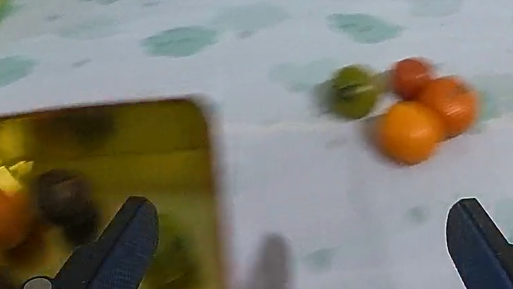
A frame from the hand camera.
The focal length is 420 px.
Is the green fruit located at <353, 88> narrow enough to fit between gripper fingers that open to 6 centimeters? Answer in JSON.
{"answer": true}

To be horizontally centred in the wrist-camera photo, does the green fruit located at <353, 88> need to move right or left? Answer in JSON.
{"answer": "left"}

